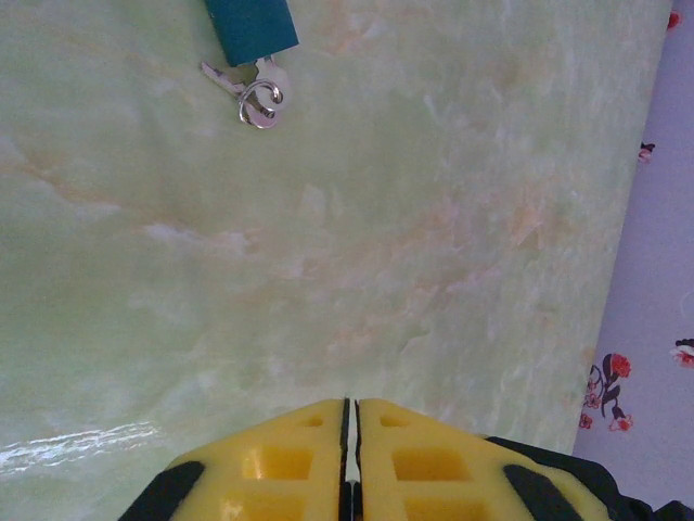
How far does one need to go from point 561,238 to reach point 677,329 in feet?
0.958

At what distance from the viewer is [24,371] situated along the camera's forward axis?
0.111 m

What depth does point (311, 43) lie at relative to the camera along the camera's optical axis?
0.157 m

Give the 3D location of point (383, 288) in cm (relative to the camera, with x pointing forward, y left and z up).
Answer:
(21.2, -1.8, -1.4)

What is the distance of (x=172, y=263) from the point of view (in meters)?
0.135

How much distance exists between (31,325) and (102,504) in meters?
0.063

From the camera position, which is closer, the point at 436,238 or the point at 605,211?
the point at 436,238

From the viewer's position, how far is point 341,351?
19.9 centimetres

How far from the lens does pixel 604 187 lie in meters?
0.452

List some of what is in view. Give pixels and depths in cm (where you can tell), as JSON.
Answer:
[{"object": "teal rectangular padlock", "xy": [249, 27], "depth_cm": 12.9}, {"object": "pale green marbled tabletop", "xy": [412, 271], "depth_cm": 22.8}, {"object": "ring", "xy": [258, 96]}]

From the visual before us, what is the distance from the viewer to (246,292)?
156mm

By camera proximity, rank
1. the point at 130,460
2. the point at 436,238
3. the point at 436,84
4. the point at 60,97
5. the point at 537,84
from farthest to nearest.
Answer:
1. the point at 537,84
2. the point at 436,238
3. the point at 436,84
4. the point at 130,460
5. the point at 60,97

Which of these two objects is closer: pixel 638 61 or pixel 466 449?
pixel 466 449

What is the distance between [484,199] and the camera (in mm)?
269

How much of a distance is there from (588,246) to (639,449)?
1.022 ft

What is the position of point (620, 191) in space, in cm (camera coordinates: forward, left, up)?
(50.0, -32.4, 8.1)

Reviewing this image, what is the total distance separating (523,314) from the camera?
0.351m

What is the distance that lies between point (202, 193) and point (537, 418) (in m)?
0.417
